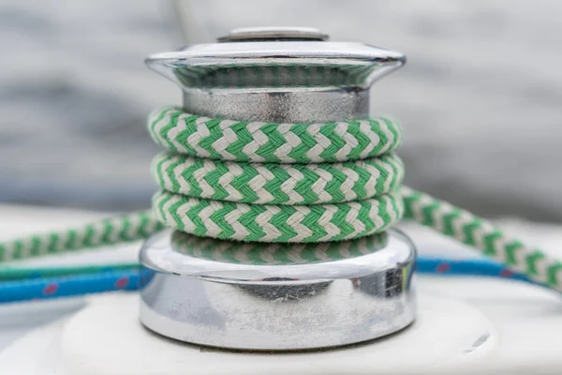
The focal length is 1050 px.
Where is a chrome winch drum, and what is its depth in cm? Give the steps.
Location: (264, 270)
Opposite edges: (275, 349), (278, 28)
Apparent span = √((278 − 275)² + (349 − 28)²) = 321 px
Real span ≈ 14.5 cm
Depth = focal length × real span ÷ apparent span = 1050 × 14.5 ÷ 321 = 47.4 cm
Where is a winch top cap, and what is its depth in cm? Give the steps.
Location: (275, 62)
Opposite edges: (146, 62), (405, 60)
Apparent span = √((405 − 146)² + (62 − 60)²) = 259 px
Real span ≈ 11.7 cm
Depth = focal length × real span ÷ apparent span = 1050 × 11.7 ÷ 259 = 47.4 cm
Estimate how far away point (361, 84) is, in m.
0.498
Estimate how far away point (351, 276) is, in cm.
47.3
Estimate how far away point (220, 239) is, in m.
0.496
